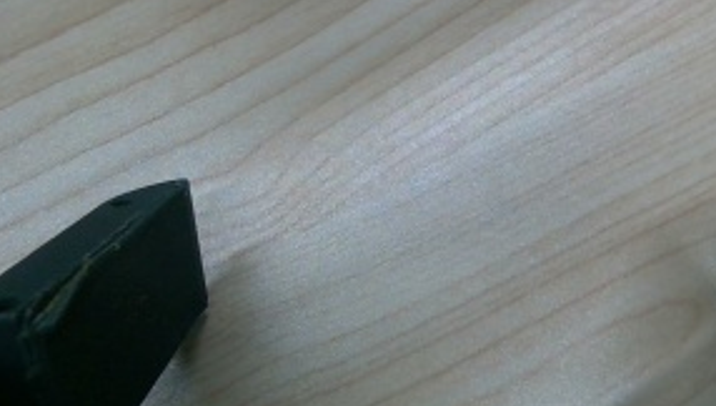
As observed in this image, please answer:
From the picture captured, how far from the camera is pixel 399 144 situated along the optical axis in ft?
0.464

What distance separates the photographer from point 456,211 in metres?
0.132

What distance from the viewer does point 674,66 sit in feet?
0.478

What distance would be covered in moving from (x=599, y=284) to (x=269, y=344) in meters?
0.077

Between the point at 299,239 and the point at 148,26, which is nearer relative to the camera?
the point at 299,239

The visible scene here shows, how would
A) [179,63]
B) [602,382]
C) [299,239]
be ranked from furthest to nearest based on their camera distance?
[179,63] > [299,239] > [602,382]

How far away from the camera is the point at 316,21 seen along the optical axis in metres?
0.161

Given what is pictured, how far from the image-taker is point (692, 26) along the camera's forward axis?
0.151m

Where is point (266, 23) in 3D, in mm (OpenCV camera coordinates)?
(-26, -52, 162)

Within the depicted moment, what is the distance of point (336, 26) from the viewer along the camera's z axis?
16.0 centimetres

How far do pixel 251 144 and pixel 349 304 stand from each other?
0.050 meters

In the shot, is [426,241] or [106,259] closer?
[106,259]

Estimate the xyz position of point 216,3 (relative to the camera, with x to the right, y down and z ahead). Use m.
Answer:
(-0.042, -0.060, 0.167)

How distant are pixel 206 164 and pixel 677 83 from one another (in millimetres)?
130

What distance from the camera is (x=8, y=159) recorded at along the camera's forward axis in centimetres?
14.8

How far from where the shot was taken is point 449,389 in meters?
0.115

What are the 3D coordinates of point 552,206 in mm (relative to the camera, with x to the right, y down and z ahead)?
(48, 1, 131)

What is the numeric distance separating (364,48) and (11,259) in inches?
4.03

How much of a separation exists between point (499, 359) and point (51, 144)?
12.5 centimetres

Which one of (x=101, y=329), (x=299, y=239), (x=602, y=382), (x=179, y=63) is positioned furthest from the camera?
(x=179, y=63)

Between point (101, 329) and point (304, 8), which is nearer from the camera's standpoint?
point (101, 329)

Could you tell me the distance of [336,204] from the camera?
0.445 ft

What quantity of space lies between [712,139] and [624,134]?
0.024 meters
